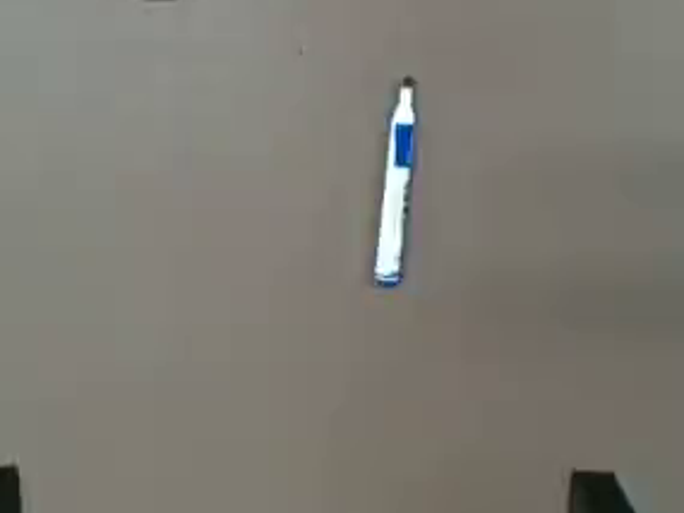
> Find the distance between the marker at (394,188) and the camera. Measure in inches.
Estimated at 24.0 in.
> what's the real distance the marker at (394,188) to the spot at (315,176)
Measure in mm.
Roughly 53 mm in a straight line.
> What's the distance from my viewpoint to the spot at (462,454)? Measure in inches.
I'd say 25.4 in.
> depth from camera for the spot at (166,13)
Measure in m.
Estimated at 0.603 m.
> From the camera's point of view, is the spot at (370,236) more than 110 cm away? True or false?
False.
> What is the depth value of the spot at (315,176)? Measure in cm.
It's about 61.7 cm away.
